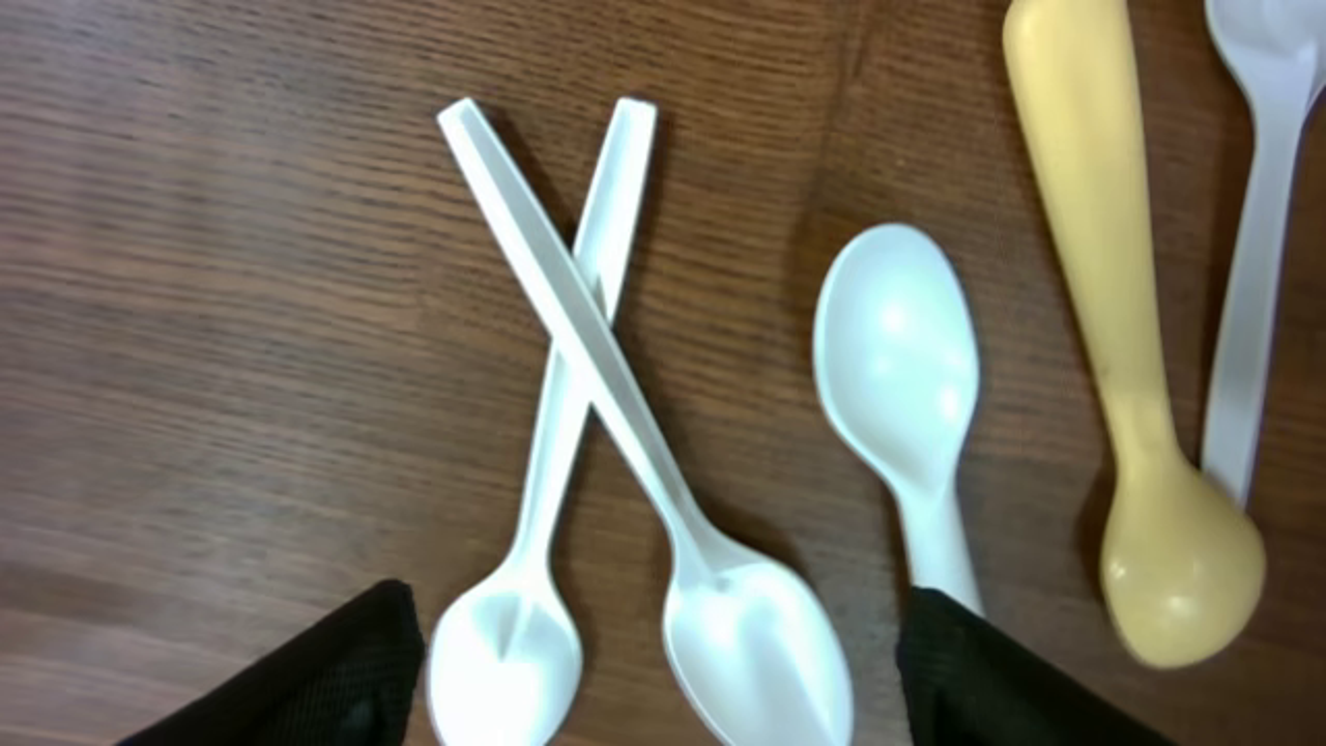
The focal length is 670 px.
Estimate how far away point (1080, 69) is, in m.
0.12
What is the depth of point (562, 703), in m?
0.16
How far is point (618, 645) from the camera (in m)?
0.16
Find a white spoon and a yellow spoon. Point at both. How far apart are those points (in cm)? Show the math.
White spoon: pixel (896, 340), depth ≈ 13.7 cm
Yellow spoon: pixel (1182, 552), depth ≈ 14.7 cm
Difference in the image plane ≈ 8.2 cm
Depth difference = 14.7 − 13.7 = 1.0 cm
Straight-line distance = √(difference in the image plane² + depth difference²) = √(8.2² + 1.0²) = 8.3 cm
